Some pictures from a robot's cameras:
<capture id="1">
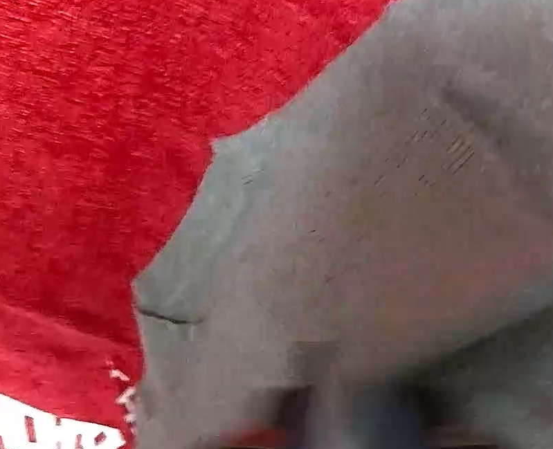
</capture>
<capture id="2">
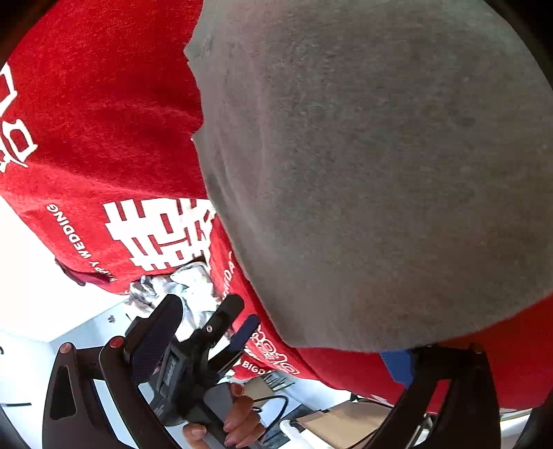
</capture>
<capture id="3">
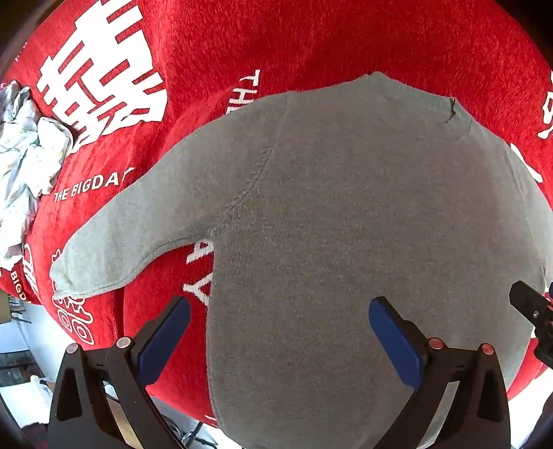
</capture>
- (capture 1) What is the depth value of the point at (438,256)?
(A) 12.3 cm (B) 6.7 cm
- A
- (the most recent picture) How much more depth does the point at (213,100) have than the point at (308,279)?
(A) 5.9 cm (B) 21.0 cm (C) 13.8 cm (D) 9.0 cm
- D
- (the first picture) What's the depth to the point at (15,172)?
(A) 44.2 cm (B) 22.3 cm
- B
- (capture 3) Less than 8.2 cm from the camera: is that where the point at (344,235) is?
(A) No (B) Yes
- A
